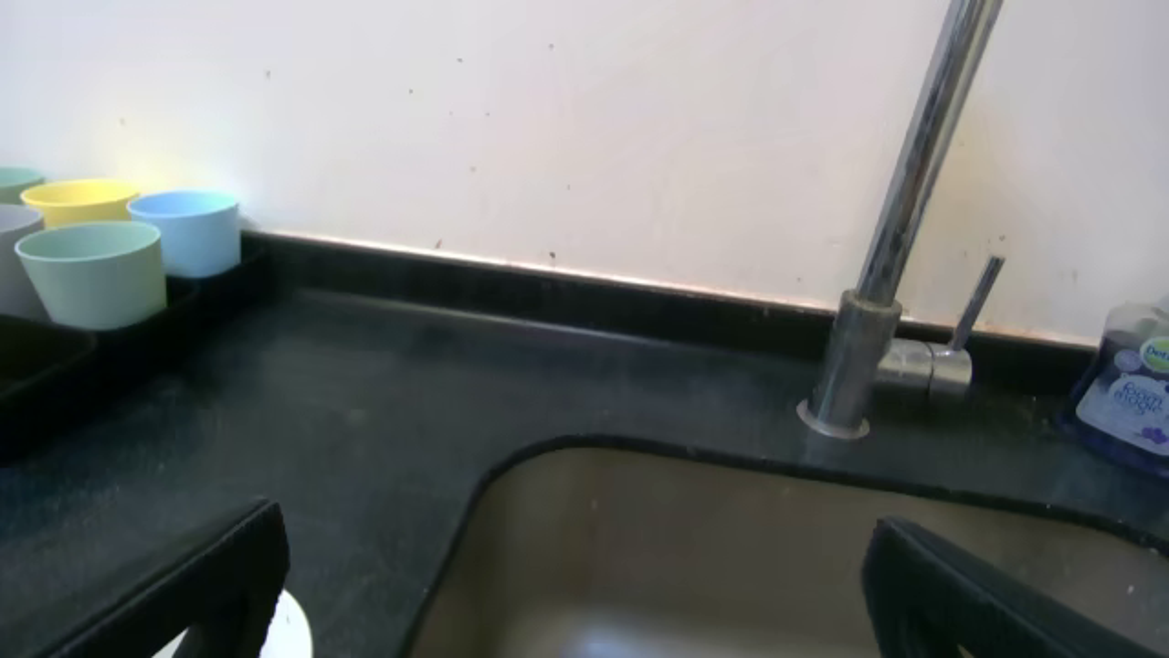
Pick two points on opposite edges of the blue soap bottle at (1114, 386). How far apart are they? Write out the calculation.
Actual size ≈ 10.5 cm
Endpoints: (1114, 309), (1114, 459)
Size in the image = 459 - 309 = 150 px
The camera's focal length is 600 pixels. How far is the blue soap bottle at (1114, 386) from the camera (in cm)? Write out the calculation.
Depth = focal length × actual size / size in the image = 600 × 10.5 / 150 = 42.0 cm
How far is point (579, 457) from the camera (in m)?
0.363
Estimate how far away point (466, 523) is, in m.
0.309
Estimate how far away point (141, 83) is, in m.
0.482
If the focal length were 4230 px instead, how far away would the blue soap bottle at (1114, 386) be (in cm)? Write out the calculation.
Depth = focal length × actual size / size in the image = 4230 × 10.5 / 150 = 296.1 cm
